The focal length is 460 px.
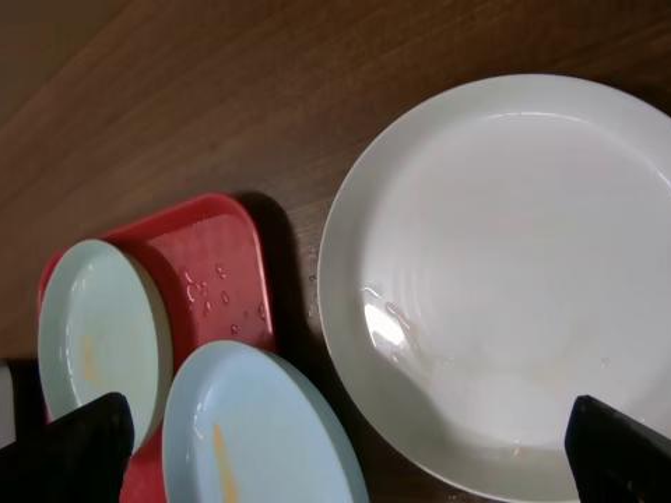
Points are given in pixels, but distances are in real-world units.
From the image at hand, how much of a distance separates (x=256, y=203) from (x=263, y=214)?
0.01 m

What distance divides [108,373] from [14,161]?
0.29 m

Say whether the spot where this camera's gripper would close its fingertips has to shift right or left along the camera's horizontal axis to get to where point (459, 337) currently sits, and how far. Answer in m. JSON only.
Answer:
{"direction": "right", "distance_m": 0.058}

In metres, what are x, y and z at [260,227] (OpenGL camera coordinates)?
(-0.049, 0.016, -0.301)

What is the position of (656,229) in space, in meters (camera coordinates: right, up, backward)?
(0.129, 0.009, -0.177)

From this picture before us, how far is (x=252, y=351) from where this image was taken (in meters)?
0.27

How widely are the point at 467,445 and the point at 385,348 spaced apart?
62mm

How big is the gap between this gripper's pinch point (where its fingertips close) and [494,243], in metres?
0.14

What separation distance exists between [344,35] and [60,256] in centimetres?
34.3

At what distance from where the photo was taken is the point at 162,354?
33.5 centimetres

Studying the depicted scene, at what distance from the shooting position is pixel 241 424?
295 millimetres

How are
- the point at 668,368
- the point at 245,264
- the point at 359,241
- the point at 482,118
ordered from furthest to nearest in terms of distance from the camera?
the point at 245,264 > the point at 359,241 > the point at 482,118 > the point at 668,368

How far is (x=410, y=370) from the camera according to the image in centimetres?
23.7

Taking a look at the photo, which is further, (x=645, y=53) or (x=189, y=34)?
(x=189, y=34)

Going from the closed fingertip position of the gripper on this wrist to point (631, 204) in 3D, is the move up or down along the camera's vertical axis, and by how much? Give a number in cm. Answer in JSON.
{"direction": "up", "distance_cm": 5.4}

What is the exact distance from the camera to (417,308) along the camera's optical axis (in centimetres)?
23.4

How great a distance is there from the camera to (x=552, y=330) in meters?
0.20

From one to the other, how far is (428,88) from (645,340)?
0.16 metres

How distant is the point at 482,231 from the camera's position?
216 mm

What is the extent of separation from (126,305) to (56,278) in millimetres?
94

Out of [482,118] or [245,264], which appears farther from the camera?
[245,264]

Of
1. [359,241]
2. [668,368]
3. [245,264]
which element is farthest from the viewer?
[245,264]

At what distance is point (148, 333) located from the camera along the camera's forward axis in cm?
36.0

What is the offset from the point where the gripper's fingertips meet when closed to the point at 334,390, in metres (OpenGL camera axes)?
(-0.003, -0.046, -0.169)

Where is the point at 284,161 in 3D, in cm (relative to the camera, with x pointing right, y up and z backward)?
(-3.2, 5.8, -29.2)

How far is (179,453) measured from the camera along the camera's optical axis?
318 millimetres

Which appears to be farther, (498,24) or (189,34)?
(189,34)
